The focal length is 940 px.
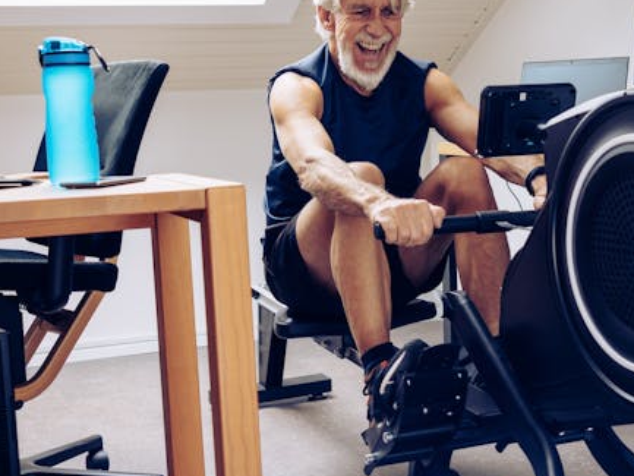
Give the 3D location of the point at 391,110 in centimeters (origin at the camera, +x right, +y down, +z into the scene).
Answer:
(17, -30, 218)

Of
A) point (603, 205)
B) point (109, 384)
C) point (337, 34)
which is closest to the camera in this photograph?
point (603, 205)

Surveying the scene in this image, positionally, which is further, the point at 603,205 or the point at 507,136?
the point at 507,136

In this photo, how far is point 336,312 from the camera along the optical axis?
1.96 metres

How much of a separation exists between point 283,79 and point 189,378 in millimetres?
821

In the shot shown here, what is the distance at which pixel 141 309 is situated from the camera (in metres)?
3.59

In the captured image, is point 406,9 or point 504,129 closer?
point 504,129

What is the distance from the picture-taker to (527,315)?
1.42 m

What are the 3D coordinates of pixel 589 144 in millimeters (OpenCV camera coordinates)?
(354, -122, 1203)

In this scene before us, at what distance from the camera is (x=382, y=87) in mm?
2180

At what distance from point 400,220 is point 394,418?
0.37m

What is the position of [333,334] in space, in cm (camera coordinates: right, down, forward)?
(3, 20, 193)

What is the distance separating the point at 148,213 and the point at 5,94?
7.89 feet

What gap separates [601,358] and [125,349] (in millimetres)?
2604

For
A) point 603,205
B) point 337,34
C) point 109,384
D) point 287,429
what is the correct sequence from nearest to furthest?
point 603,205
point 337,34
point 287,429
point 109,384

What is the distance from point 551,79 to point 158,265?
153 centimetres

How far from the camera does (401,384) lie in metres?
1.49

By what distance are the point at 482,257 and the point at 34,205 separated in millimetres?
999

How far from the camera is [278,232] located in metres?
2.14

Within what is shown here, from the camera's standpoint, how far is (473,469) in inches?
89.4

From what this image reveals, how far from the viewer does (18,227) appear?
1134mm

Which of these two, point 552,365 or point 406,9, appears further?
point 406,9

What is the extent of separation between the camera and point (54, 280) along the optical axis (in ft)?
5.79
